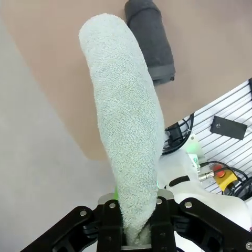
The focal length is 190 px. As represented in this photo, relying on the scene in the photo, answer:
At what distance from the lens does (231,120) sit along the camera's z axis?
0.62 m

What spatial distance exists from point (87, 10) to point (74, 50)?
0.370ft

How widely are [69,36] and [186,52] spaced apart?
0.30 metres

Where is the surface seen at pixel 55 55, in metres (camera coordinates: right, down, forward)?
(-0.181, -0.184, 0.452)

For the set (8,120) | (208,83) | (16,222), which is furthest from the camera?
(16,222)

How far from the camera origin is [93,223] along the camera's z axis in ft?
0.33

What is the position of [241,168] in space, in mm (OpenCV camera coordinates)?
(481, 172, 675)

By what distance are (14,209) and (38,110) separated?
1251 millimetres

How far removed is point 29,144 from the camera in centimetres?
149.3

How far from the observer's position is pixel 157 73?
384 mm

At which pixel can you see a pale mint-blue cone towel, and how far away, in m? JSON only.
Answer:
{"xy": [124, 120], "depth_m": 0.130}

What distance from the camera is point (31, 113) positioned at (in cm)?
141.2

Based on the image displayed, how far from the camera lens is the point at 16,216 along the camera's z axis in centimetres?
178.2

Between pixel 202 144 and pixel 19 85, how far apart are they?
138.7cm

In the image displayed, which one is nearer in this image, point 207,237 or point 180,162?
point 207,237

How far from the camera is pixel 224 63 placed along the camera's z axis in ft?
1.44

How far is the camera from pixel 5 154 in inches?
60.69

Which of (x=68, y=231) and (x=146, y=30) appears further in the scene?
(x=146, y=30)
